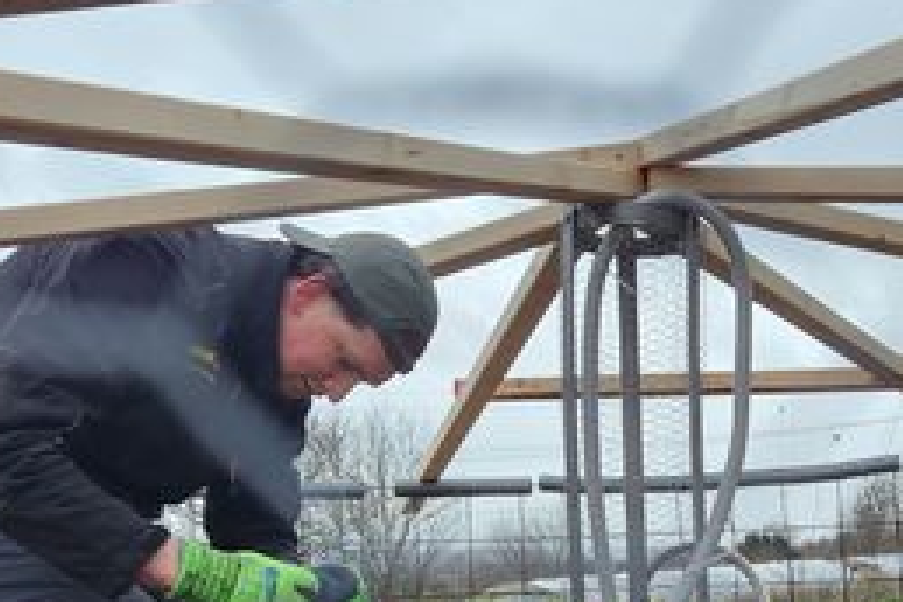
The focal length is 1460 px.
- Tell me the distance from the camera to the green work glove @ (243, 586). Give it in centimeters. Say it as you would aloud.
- Two hundred thirty centimetres
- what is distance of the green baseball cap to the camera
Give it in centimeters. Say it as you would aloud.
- Two hundred thirty centimetres
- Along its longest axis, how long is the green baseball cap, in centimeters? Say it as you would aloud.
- Twenty-eight centimetres
